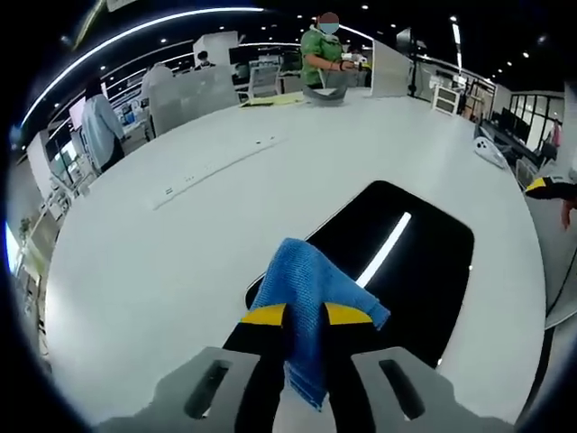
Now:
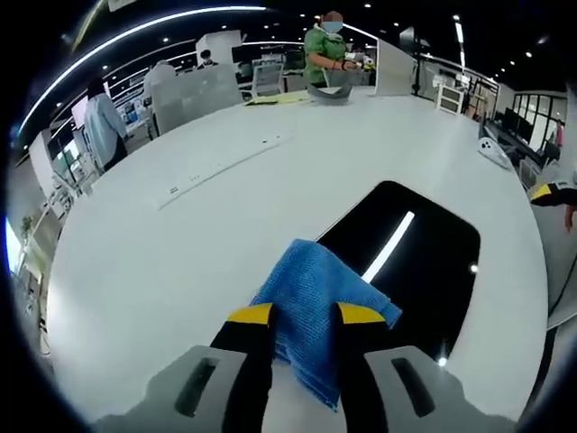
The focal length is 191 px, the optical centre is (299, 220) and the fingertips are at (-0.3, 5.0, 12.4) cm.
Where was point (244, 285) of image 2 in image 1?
[237, 284]
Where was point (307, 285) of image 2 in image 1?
[297, 284]
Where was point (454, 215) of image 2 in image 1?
[449, 215]
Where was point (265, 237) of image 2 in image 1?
[257, 236]
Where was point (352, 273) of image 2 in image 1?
[340, 273]
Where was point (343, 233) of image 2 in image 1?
[335, 231]
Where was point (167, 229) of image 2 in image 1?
[162, 229]
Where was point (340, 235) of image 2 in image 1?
[331, 234]
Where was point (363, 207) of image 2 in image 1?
[355, 206]
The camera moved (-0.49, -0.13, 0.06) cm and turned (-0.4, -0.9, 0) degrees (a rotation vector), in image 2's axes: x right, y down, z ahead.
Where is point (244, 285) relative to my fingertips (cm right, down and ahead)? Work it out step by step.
Match in image 1: (237, 284)
Lens distortion: small
With the camera's turn undone = (237, 284) rotated by (0.4, 0.9, 0) degrees = (240, 282)
Disparity in x = 240 - 244 = -4 px, too small to triangulate
Depth by eye: about 15.2 cm
Right of the camera: about -4.7 cm
Down from the camera: about 5.5 cm
From the fingertips = (right, down, depth) - fingertips = (-4.7, 5.5, 15.2) - (-0.3, 5.0, 12.4) = (-4.4, 0.5, 2.8) cm
Between the fingers? no
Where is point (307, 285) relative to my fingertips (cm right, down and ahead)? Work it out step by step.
Match in image 1: (297, 284)
Lens distortion: small
With the camera's turn undone = (297, 284) rotated by (0.4, 0.9, 0) degrees = (300, 283)
Disparity in x = 300 - 307 = -7 px, too small to triangulate
Depth by eye: about 12.1 cm
Right of the camera: about 0.5 cm
Down from the camera: about 4.3 cm
From the fingertips = (right, down, depth) - fingertips = (0.5, 4.3, 12.1) - (-0.3, 5.0, 12.4) = (0.8, -0.7, -0.3) cm
Between the fingers? yes
